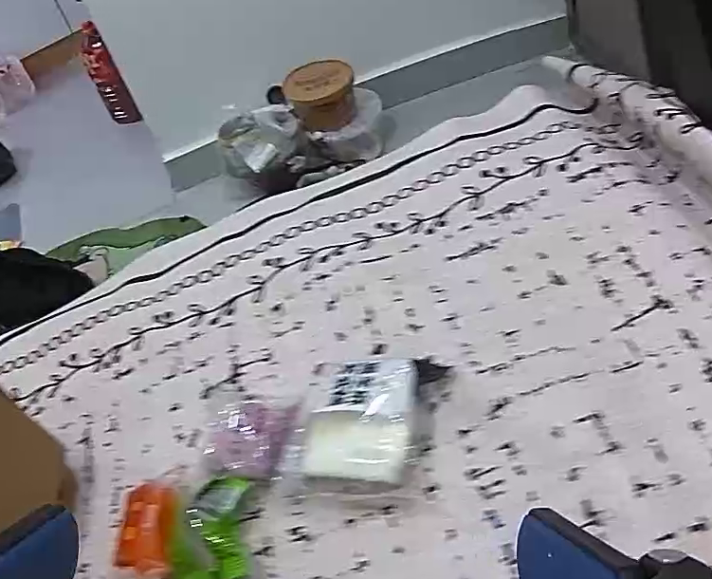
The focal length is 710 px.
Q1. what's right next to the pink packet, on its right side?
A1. the white packet

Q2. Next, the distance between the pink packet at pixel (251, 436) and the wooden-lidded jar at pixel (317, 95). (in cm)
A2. 100.2 centimeters or so.

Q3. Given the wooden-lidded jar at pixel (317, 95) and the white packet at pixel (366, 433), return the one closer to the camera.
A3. I'd say the white packet.

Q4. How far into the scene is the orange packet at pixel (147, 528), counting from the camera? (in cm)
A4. Estimated at 30.1 centimeters.

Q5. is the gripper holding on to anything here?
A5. no, there's nothing between its jaws.

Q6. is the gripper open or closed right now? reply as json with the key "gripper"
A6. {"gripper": "open"}

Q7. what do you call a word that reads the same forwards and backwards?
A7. it's called a palindrome.

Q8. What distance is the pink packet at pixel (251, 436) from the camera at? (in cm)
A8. I'd estimate 32.1 centimeters.

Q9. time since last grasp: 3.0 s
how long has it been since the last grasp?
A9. 3.0 s

